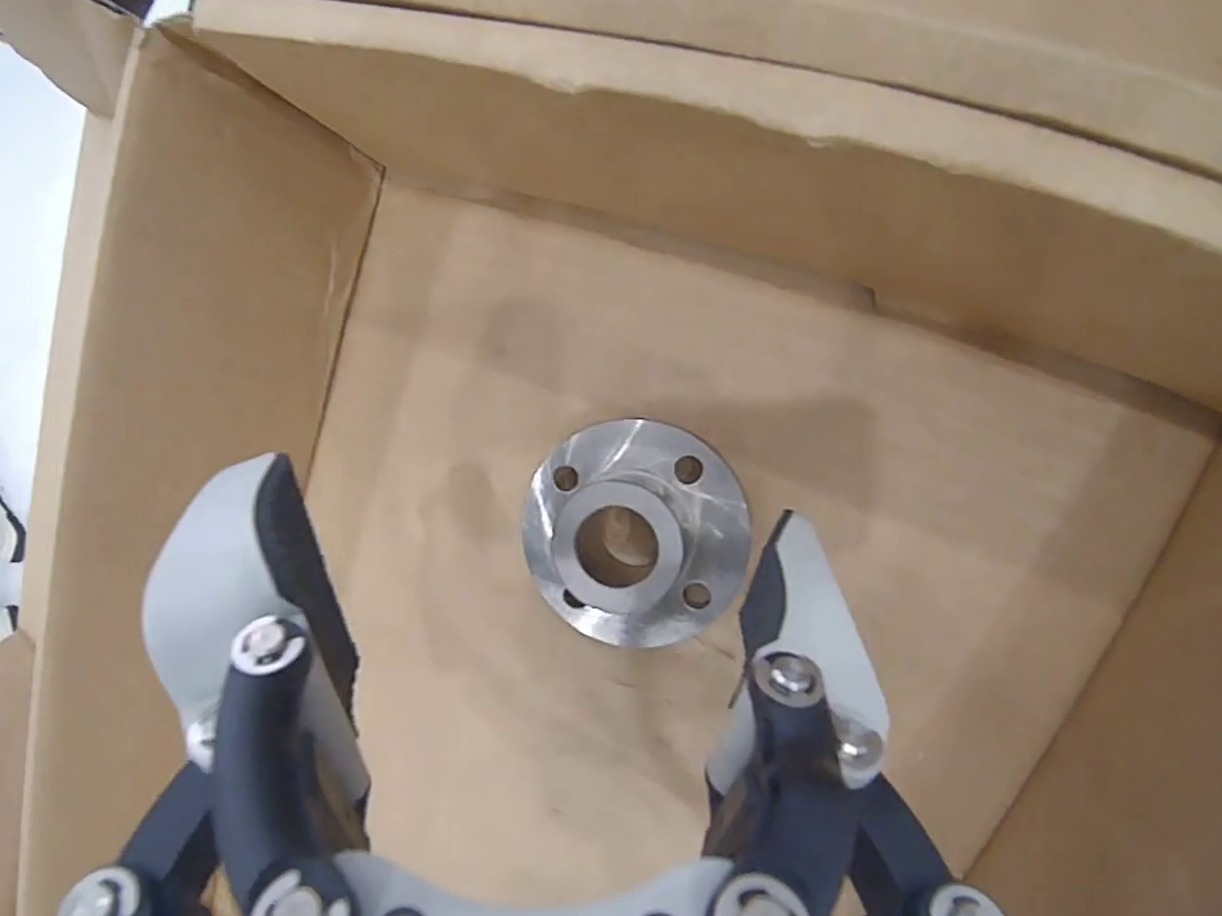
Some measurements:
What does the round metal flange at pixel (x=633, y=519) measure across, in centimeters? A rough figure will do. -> 6
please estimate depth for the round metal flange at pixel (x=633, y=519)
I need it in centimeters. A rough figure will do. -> 14
